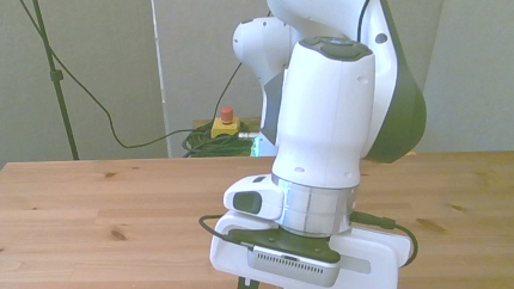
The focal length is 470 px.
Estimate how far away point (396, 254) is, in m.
0.451
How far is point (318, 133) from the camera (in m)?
0.420
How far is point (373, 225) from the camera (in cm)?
46.3
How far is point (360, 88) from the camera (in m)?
0.412
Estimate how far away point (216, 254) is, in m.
0.522
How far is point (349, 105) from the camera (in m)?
0.413
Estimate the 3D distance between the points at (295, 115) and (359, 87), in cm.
5.9
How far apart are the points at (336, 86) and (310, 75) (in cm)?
2.5
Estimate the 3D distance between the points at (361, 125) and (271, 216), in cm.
12.0
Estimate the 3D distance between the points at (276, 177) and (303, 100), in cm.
8.2
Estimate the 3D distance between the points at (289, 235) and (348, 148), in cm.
10.5
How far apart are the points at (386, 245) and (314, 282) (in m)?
0.083
